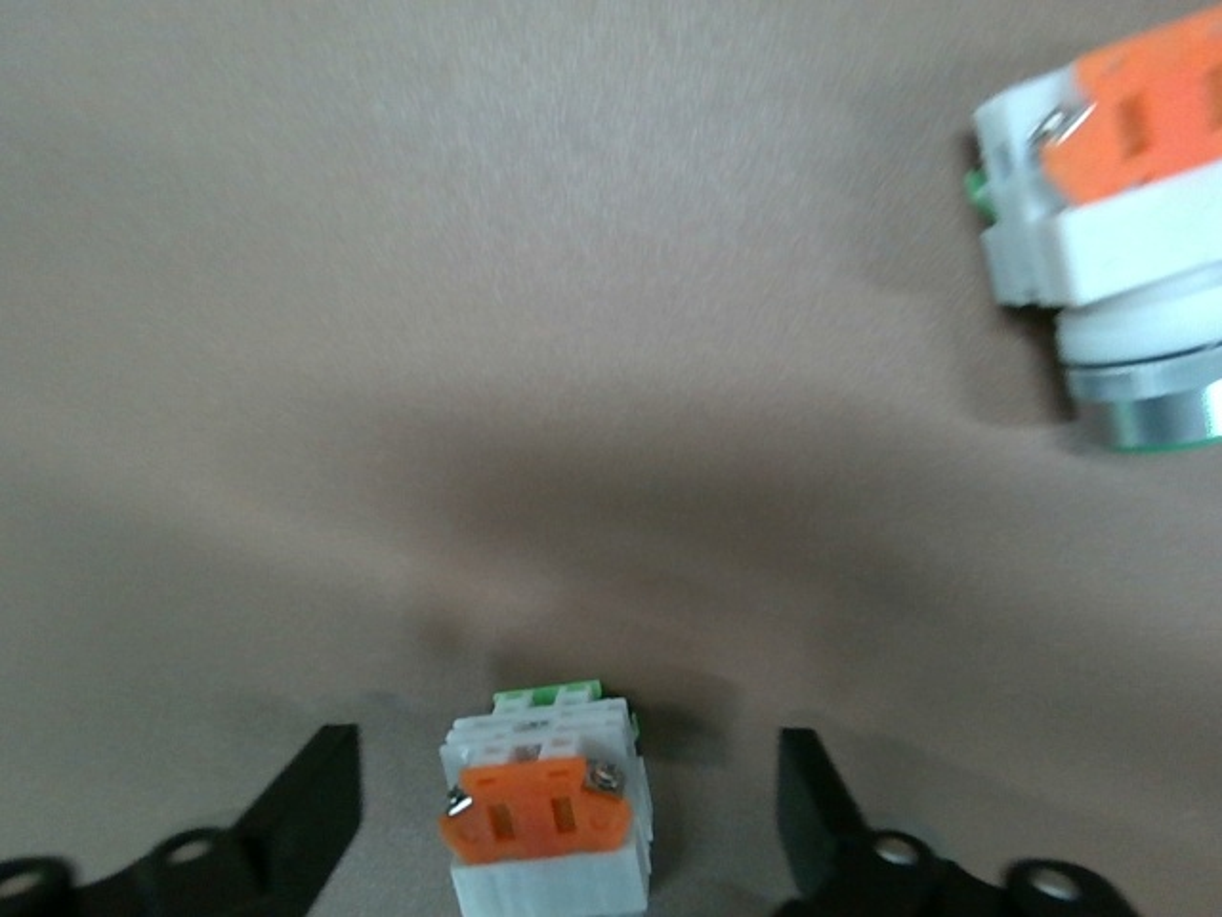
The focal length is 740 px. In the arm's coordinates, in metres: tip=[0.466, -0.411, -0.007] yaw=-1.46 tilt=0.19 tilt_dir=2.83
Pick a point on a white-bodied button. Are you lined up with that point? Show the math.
White-bodied button: pixel (545, 831)
Where the gripper would land: (570, 746)
Offset right in the image ≈ -0.001 m
Offset up in the image ≈ 0.001 m
Image right, in the arm's axes = (cos(yaw), sin(yaw)) = (cos(-1.46), sin(-1.46)) = (0.111, -0.994)
Image up, in the arm's axes = (-sin(yaw), cos(yaw)) = (0.994, 0.111)
Move = offset right × image right + offset up × image up = -0.001 × (0.111, -0.994) + 0.001 × (0.994, 0.111) = (0.001, 0.001) m
Goal = tip + move = (0.466, -0.411) + (0.001, 0.001) = (0.467, -0.410) m
Distance to move = √(0.001² + 0.001²) = 0.001 m
Lined up (within 0.02 m)? 0.001 < 0.02, so yes
